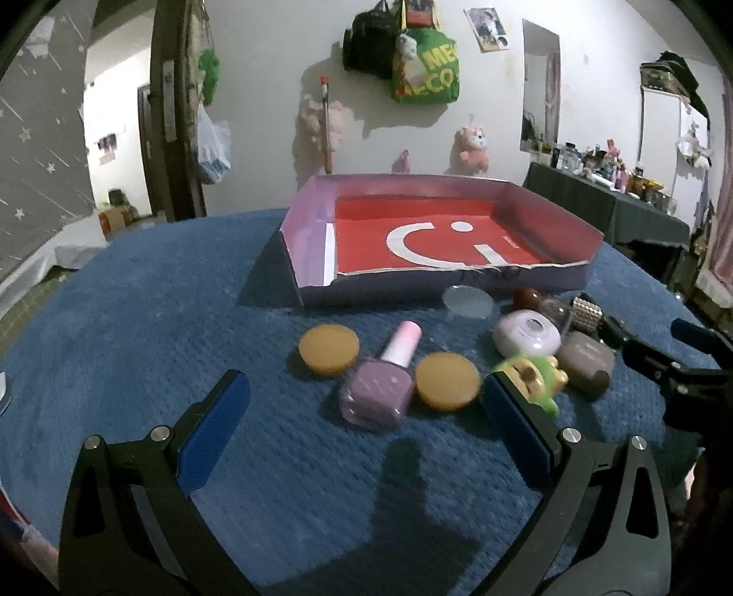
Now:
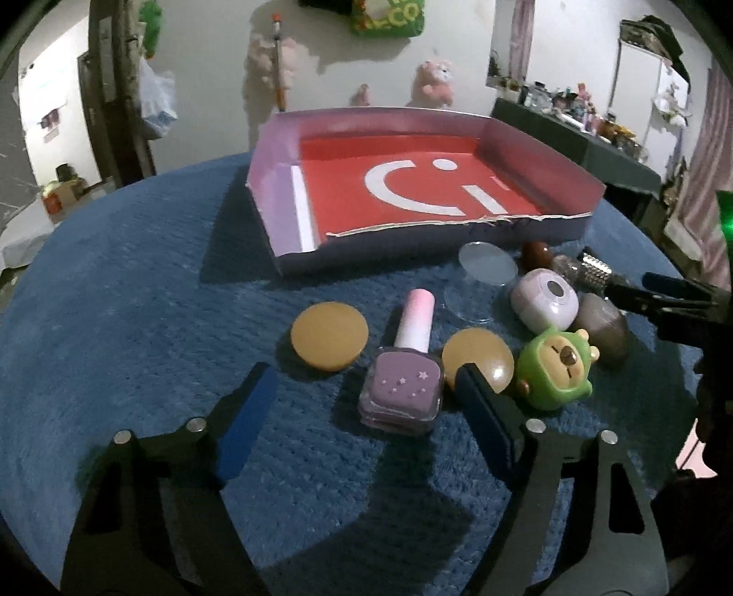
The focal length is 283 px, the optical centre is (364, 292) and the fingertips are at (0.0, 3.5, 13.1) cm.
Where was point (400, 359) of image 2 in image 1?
[378, 367]
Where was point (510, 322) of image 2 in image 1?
[490, 354]
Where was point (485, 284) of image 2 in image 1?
[466, 320]
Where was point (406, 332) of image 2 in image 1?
[389, 350]
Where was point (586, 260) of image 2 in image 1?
[577, 303]
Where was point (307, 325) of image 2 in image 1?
[312, 340]
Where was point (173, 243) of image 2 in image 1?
[219, 272]
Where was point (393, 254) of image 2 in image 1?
[395, 295]
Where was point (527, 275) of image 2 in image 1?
[510, 314]
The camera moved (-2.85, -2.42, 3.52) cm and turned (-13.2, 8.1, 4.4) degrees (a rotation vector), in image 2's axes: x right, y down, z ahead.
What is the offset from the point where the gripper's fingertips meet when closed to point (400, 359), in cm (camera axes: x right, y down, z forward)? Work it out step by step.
Match in image 1: (378, 367)
Lens distortion: small
Corrected for the turn = (378, 367) rotated by (13.2, -8.1, -4.4) degrees = (341, 300)
Shift in x = 341 − 400 = -59 px
Pixels from centre = 341 − 364 = -23 px
Depth = (focal length × move right − pixels from centre × move ahead) / shift = (283 × (-2.85) − (-23) × 3.52) / (-59) = (-806.55 − (-80.96)) / (-59) = -725.59 / (-59) = 12.3 cm
Right of the camera = (x − centre x) × depth / focal length = (400 − 364) × 12.3 / 283 = 1.6 cm
Down from the camera = (y − centre y) × depth / focal length = (359 − 292) × 12.3 / 283 = 2.9 cm
Offset = (right, down, depth) − fingertips = (1.6, 2.9, 12.3) − (0.0, 3.5, 13.1) = (1.6, -0.6, -0.8) cm
If I closed now, would that point be between the fingertips? yes
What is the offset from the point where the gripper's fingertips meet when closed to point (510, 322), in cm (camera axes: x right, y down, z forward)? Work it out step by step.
Match in image 1: (490, 354)
Lens distortion: large, but it has little effect on this depth
Corrected for the turn = (490, 354) rotated by (13.2, -8.1, -4.4) degrees = (444, 279)
Shift in x = 444 − 510 = -66 px
Pixels from centre = 444 − 364 = 80 px
Depth = (focal length × move right − pixels from centre × move ahead) / shift = (283 × (-2.85) − 80 × 3.52) / (-66) = (-806.55 − 281.6) / (-66) = -1088.15 / (-66) = 16.5 cm
Right of the camera ≈ 9.5 cm
Down from the camera ≈ 1.9 cm
Offset = (right, down, depth) − fingertips = (9.5, 1.9, 16.5) − (0.0, 3.5, 13.1) = (9.5, -1.6, 3.4) cm
If I closed now, would that point be between the fingertips? no
